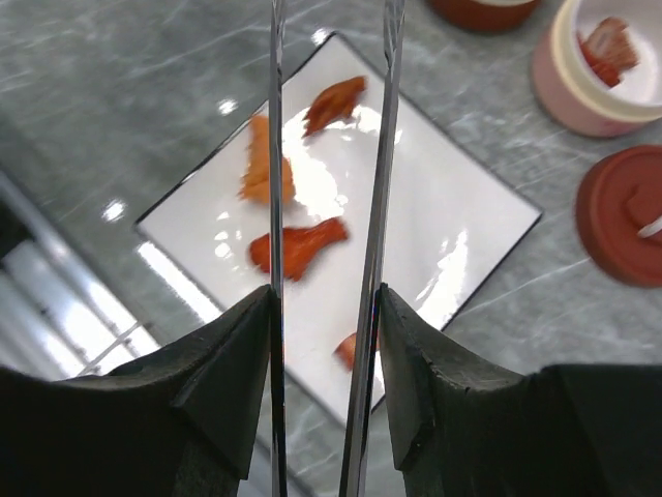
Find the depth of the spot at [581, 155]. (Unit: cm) 33.8 centimeters
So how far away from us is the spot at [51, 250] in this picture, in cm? 30.7 centimeters
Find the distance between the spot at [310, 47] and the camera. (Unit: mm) 338 millimeters
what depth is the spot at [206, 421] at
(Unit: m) 0.077 meters
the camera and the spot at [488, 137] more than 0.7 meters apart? no
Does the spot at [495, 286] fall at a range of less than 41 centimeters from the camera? yes
